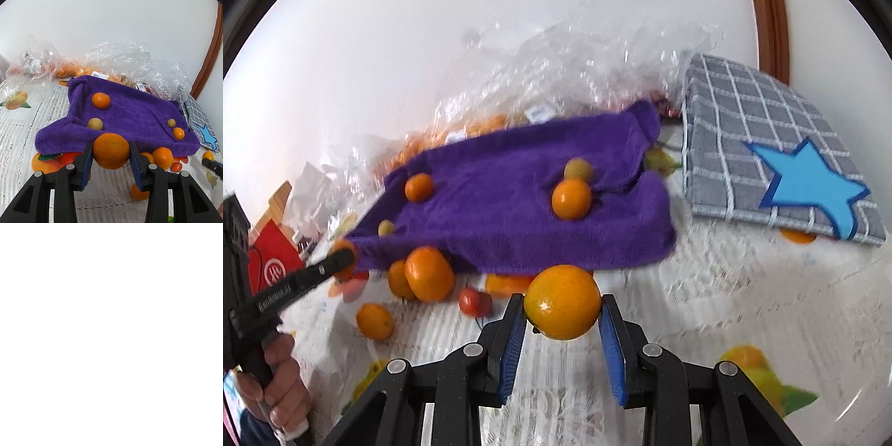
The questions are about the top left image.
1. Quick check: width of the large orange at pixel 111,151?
3.7 centimetres.
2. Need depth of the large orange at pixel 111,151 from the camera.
9.9 centimetres.
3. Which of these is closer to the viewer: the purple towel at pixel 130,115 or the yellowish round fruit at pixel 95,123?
The yellowish round fruit.
